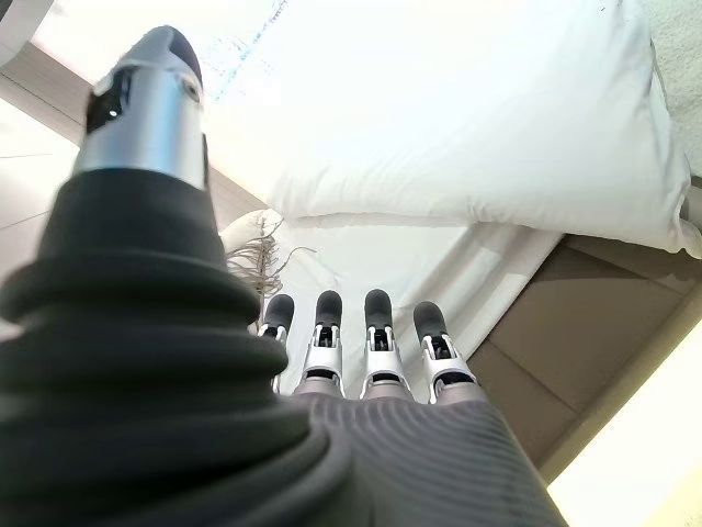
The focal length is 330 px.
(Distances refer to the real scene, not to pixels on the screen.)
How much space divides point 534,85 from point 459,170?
146 millimetres

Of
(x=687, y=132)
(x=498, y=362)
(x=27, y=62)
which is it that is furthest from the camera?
(x=27, y=62)

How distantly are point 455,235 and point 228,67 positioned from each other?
8.238ft

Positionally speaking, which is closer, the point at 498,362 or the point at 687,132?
the point at 687,132

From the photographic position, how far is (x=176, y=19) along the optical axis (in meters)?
2.237

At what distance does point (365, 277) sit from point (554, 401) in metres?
0.366

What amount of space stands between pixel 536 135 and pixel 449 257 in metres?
0.206

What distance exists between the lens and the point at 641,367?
0.431 meters

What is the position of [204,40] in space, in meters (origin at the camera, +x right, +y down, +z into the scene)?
(-0.828, -1.619, 2.315)

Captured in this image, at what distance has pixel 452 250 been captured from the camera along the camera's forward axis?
53.6cm

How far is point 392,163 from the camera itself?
2.143 feet

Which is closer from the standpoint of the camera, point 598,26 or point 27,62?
point 598,26

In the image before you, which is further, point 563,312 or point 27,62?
point 27,62

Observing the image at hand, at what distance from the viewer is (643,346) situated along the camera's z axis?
41.9 cm

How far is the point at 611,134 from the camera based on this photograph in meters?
0.386

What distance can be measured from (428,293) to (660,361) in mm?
324

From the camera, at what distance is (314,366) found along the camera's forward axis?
128mm

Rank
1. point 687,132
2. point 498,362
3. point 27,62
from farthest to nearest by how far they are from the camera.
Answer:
point 27,62 > point 498,362 > point 687,132

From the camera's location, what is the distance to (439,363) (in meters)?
0.129

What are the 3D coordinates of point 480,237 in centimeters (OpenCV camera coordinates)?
(25.9, -4.9, 52.8)

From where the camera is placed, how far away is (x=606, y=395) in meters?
0.436

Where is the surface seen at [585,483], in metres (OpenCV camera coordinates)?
(0.426, 0.348, 0.516)

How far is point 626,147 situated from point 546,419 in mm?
369
